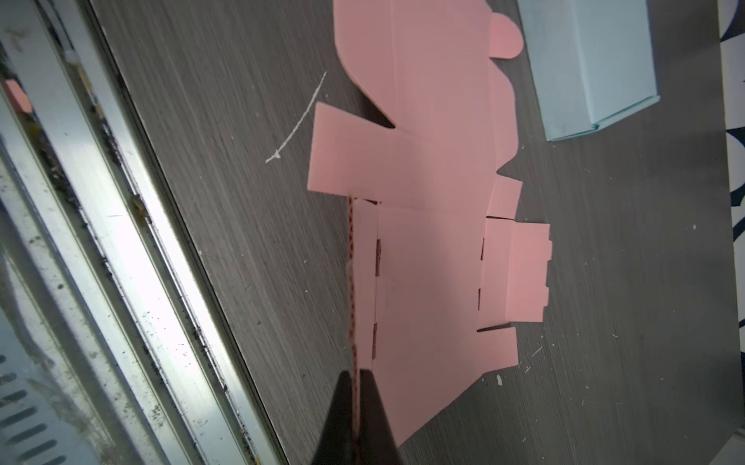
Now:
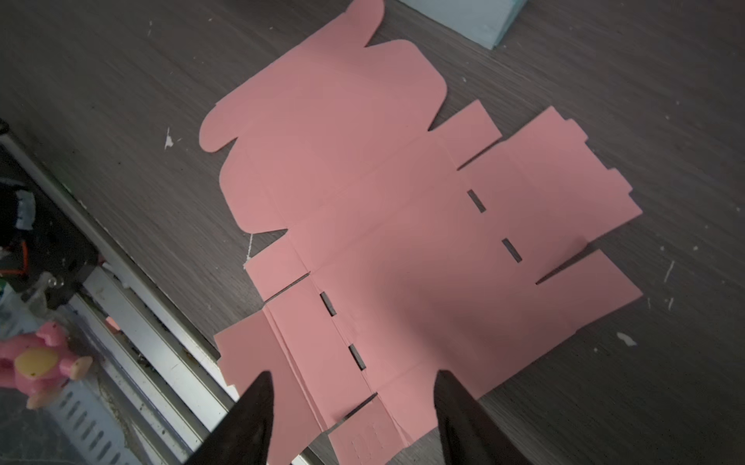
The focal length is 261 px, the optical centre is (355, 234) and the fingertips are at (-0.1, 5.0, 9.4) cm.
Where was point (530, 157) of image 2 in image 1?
[519, 245]
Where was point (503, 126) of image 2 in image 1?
[522, 208]
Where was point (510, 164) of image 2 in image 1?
[509, 240]
